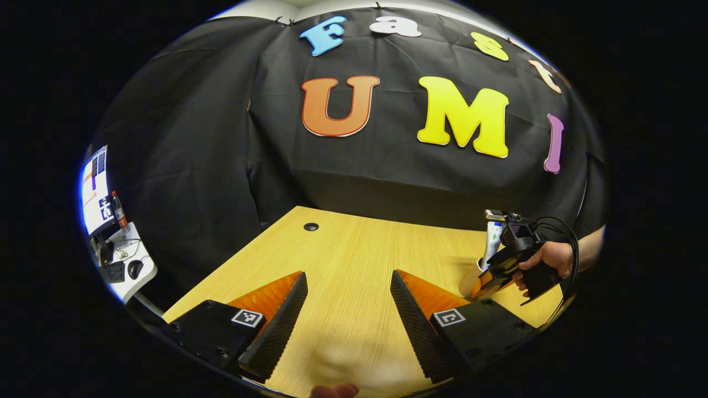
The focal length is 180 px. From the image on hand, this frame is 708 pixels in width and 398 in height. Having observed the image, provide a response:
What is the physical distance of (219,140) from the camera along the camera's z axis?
465 mm

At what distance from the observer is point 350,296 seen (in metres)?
0.303

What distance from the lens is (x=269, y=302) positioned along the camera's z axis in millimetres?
88

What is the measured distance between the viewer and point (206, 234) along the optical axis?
48.5 cm

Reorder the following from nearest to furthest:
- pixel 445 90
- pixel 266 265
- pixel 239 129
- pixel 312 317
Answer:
pixel 312 317
pixel 266 265
pixel 445 90
pixel 239 129

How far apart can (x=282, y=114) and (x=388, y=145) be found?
16.49 inches

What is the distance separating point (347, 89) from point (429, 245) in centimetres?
66.3

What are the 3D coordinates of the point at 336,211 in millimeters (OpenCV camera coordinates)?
(-63, 45, 648)

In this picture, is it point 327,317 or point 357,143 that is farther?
point 357,143

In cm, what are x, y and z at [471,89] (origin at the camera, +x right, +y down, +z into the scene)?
(41.8, -45.1, 38.3)

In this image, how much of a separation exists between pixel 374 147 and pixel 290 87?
451mm

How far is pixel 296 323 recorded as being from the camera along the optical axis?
8.80 inches

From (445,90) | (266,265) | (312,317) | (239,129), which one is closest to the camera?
(312,317)

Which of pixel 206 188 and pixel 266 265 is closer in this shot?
pixel 266 265

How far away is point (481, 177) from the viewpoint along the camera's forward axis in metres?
0.477

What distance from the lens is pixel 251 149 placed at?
1.932 feet

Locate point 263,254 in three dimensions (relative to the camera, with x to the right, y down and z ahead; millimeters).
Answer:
(-229, 152, 383)

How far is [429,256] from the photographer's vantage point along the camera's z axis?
16.66 inches

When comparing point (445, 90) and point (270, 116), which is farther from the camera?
point (270, 116)

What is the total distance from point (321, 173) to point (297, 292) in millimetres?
527

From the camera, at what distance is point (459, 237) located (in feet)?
1.662

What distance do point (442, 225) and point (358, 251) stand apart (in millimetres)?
338

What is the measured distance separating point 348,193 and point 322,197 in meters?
0.103
